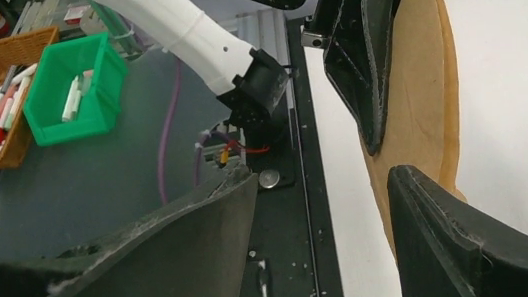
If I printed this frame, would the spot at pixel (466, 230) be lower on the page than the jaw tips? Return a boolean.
True.
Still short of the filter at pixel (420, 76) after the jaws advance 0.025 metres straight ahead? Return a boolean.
true
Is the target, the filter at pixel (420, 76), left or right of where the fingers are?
I'm going with right.
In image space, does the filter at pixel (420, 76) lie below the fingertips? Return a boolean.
False.
